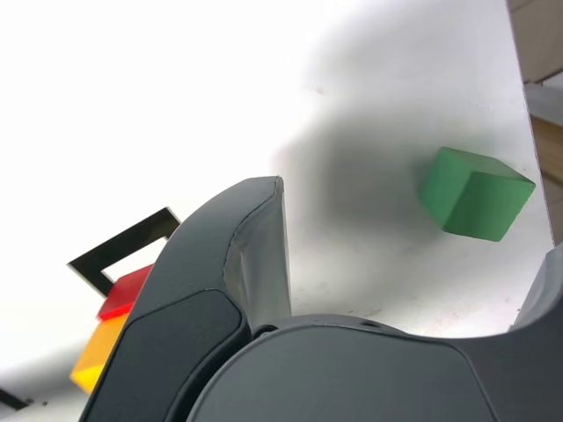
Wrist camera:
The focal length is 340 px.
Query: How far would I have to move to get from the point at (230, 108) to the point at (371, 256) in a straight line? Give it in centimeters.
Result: approx. 14.7 cm
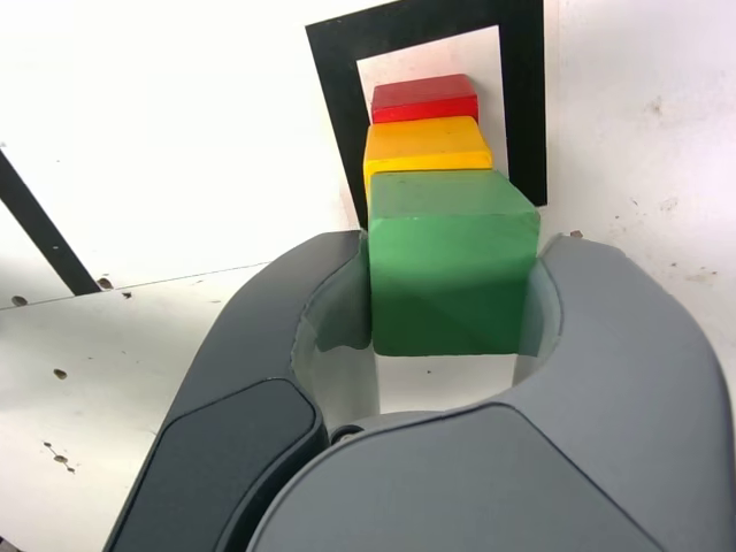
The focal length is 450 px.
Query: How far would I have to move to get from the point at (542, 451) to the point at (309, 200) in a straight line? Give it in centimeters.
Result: approx. 19.6 cm
